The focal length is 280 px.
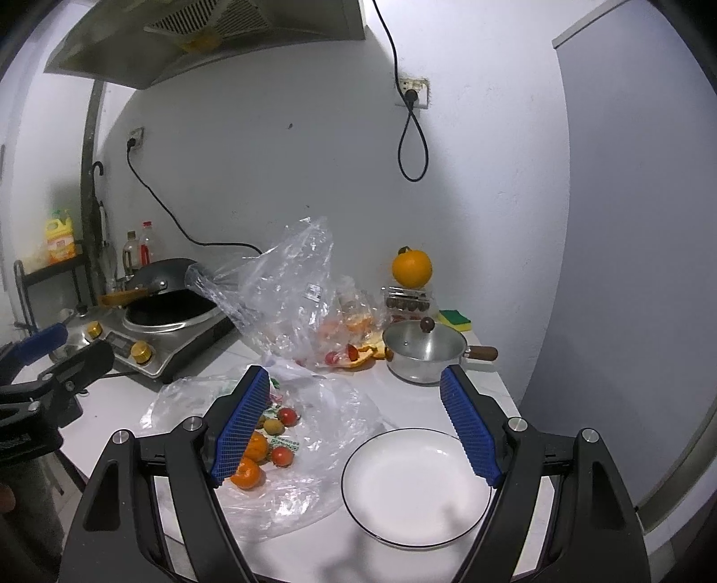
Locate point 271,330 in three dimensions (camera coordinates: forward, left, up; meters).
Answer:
(0.512, 0.159, -0.071)

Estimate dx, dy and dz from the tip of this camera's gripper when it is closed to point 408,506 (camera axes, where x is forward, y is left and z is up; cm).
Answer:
(11.3, -6.0, -20.7)

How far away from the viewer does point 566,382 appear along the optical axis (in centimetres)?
44.8

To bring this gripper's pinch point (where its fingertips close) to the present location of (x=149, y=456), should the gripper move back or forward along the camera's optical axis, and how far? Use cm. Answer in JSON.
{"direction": "back", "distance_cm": 7.4}

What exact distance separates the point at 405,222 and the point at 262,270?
1.341 ft

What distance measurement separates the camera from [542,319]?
29.16 inches

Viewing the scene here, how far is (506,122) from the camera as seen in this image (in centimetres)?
58.3

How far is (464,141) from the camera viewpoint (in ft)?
2.04

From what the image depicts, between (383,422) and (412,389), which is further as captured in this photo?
(412,389)

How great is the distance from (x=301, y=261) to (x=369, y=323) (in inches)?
8.44

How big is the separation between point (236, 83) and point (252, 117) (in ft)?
0.52

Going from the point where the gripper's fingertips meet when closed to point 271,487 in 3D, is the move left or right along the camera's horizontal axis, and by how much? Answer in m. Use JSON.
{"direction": "left", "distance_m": 0.101}

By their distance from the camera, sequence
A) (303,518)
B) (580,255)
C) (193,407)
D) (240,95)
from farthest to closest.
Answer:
(240,95) > (580,255) > (193,407) > (303,518)

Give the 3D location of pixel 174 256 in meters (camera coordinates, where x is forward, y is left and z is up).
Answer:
(0.807, 0.625, 0.127)

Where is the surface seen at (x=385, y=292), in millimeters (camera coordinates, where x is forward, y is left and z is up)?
(684, -78, 2)

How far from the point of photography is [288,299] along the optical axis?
1.658ft

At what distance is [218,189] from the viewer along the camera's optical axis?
2.399 feet

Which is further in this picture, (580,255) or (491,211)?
(491,211)

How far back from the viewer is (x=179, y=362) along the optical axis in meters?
0.44

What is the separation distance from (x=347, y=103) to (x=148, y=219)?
79.2 cm

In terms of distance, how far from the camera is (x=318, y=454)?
1.042ft

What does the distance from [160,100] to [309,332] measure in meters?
1.02

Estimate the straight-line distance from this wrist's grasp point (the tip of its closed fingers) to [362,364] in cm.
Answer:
43.2

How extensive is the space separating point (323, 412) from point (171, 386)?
0.781ft

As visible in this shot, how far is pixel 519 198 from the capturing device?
647mm

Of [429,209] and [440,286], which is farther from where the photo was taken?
[440,286]

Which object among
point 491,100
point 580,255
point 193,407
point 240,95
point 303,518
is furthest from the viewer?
point 240,95
